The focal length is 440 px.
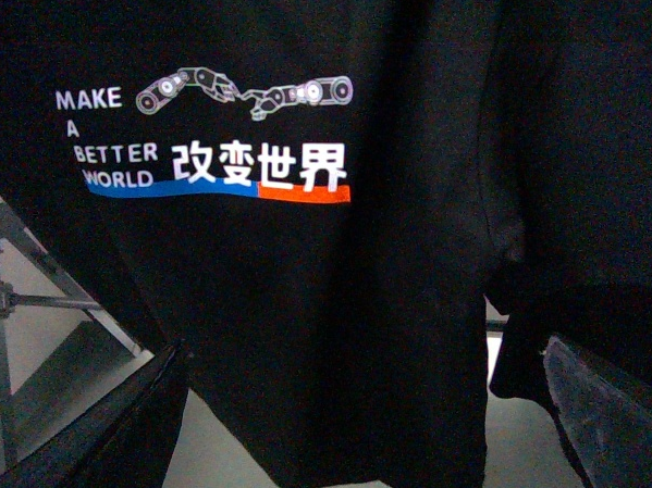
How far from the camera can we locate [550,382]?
9.8cm

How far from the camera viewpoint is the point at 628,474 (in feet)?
0.253

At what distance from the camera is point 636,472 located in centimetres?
7.5

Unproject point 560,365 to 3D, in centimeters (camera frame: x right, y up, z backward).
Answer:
(5.1, -2.7, -9.4)

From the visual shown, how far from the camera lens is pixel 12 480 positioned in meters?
0.059

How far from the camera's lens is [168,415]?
3.39 inches

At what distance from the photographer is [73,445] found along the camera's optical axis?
0.215ft

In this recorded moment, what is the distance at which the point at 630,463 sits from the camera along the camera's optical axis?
0.251ft

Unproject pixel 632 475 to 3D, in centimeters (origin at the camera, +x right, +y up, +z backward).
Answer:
(5.4, -4.1, -7.6)

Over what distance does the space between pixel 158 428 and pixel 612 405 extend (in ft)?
0.281

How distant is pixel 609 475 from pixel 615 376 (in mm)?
19

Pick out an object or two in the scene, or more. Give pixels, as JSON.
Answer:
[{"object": "clothes", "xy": [299, 267]}]

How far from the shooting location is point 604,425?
0.082 meters
